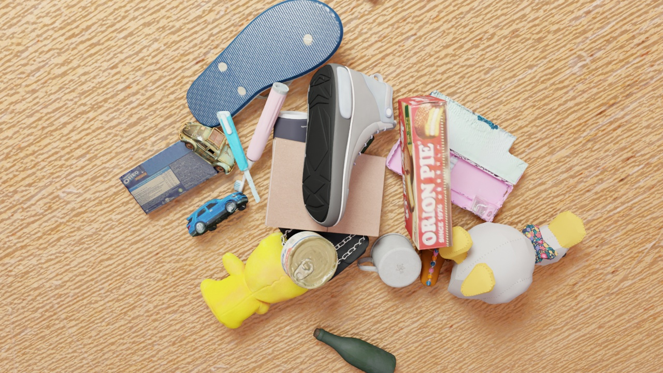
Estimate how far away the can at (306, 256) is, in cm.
76.7
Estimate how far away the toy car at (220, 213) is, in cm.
83.8
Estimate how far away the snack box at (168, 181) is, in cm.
82.7
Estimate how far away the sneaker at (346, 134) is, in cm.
77.2
